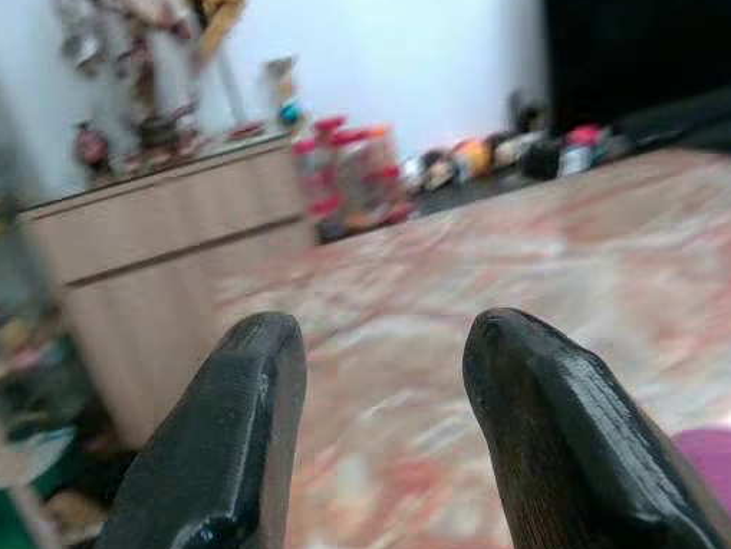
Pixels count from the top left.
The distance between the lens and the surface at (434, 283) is 773 millimeters.
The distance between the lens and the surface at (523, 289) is 693 millimeters.
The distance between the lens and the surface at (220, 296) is 909 millimeters.
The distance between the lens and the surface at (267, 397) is 70 millimeters.
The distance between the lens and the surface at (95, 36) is 1361 millimeters.
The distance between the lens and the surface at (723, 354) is 499 millimeters.
